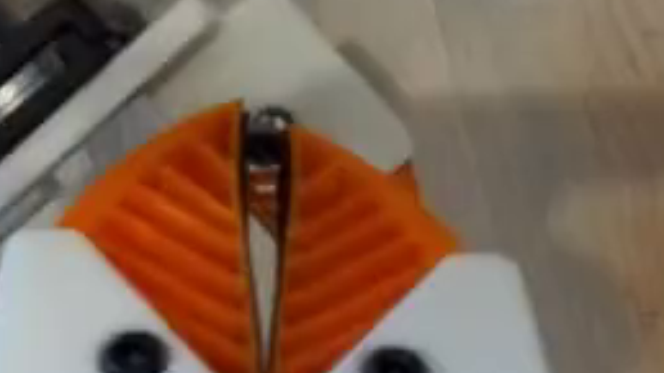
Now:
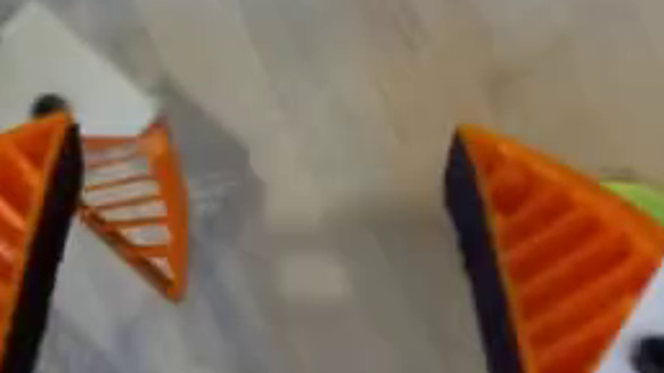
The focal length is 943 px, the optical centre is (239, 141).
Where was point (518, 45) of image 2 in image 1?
out of view
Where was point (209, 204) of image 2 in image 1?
hidden
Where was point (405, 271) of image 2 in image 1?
[582, 325]
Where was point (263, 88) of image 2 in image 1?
[444, 87]
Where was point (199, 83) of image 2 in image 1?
[368, 70]
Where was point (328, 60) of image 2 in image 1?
[527, 64]
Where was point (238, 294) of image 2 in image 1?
hidden
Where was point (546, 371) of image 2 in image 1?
on the gripper
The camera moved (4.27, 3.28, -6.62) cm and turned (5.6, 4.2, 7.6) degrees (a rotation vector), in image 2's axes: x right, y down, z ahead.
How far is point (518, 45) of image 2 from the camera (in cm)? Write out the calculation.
Same point in image 1: out of view, so can't triangulate
Depth by eye ≈ 44.9 cm
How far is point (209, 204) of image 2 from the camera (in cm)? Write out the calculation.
Same point in image 1: hidden, so can't triangulate
Depth by eye ≈ 46.0 cm
